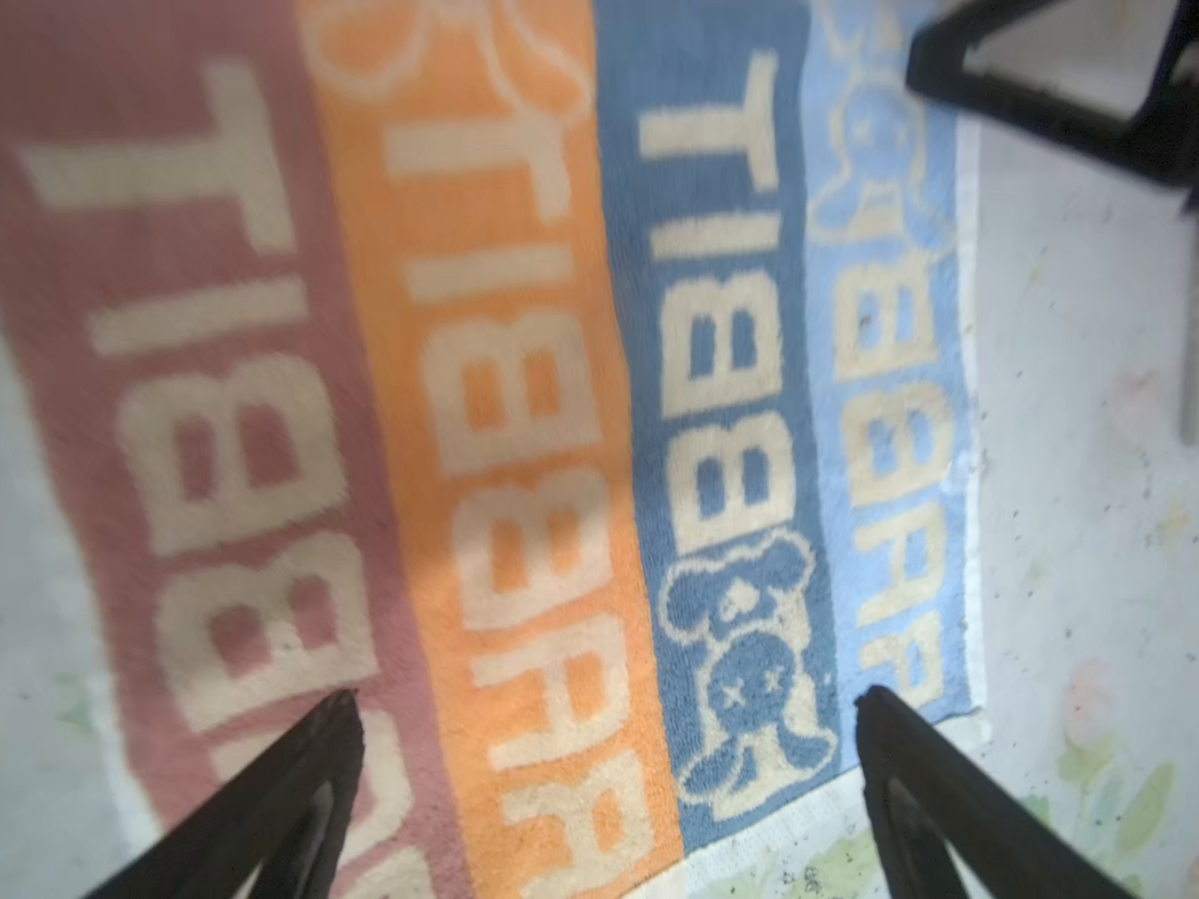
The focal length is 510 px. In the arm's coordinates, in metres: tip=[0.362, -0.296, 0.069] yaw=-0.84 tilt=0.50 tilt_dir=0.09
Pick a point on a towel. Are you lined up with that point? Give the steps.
Towel: at (533, 388)
Going straight down, the gripper lands at: (550, 613)
Gap right in the picture ≈ -0.005 m
Gap up in the picture ≈ 0.059 m
Picture right, in the arm's axes = (cos(yaw), sin(yaw)) = (cos(-0.84), sin(-0.84)) = (0.667, -0.745)
Picture up, in the arm's axes = (-sin(yaw), cos(yaw)) = (0.745, 0.667)
Move = gap right × picture right + gap up × picture up = -0.005 × (0.667, -0.745) + 0.059 × (0.745, 0.667) = (0.041, 0.043) m
Target = tip + move = (0.362, -0.296) + (0.041, 0.043) = (0.403, -0.253) m
Distance to move = √(0.041² + 0.043²) = 0.059 m
Lined up (within 0.02 m)? 0.059 ≥ 0.02, so no
